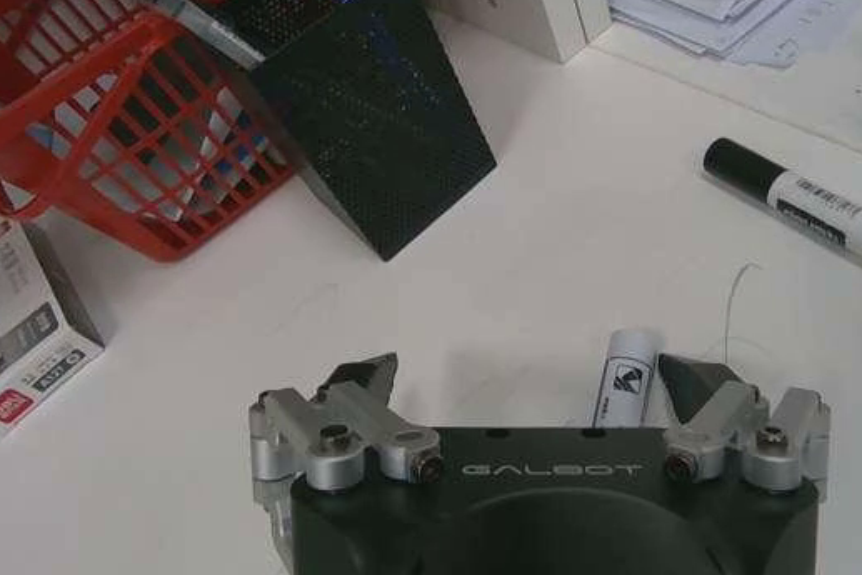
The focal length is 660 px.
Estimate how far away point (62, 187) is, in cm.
27.7
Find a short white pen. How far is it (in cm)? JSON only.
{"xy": [626, 382], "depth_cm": 21.3}
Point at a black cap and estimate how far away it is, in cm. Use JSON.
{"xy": [742, 167], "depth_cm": 24.8}
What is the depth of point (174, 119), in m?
0.299
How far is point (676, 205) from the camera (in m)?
0.263
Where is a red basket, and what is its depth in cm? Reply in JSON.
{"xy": [124, 67], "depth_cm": 26.2}
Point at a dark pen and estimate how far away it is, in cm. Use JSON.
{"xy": [197, 17], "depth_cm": 25.3}
